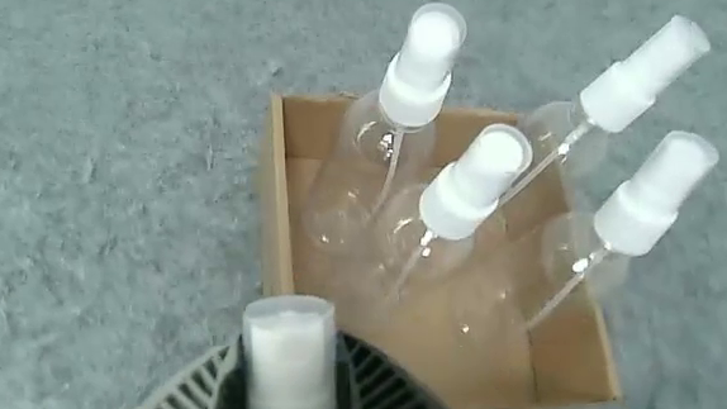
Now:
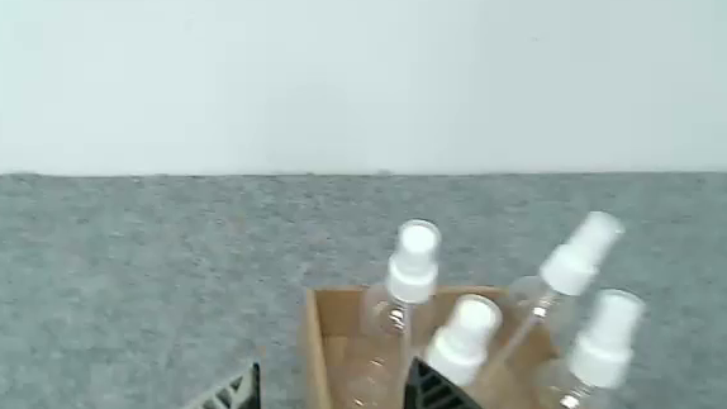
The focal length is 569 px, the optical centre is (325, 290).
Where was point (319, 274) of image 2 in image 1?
[291, 75]
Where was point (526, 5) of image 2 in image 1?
out of view
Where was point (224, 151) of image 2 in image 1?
out of view
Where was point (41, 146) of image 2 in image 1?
out of view
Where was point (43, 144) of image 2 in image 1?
out of view
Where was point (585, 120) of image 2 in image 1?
out of view
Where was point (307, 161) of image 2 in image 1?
out of view
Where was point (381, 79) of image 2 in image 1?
out of view
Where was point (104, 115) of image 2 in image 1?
out of view
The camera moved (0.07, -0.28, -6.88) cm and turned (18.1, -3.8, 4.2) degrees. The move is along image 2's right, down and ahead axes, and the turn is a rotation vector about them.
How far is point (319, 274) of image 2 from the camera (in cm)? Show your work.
In image 1: (291, 75)
Lens distortion: small
With the camera's turn undone = (291, 75) rotated by (-18.1, 3.8, -4.2) degrees = (322, 266)
Disparity in y = 266 − 274 = -8 px, too small to triangulate
Depth by eye ≈ 47.9 cm
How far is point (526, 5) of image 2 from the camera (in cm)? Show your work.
In image 1: out of view, so can't triangulate
Depth by eye ≈ 50.3 cm
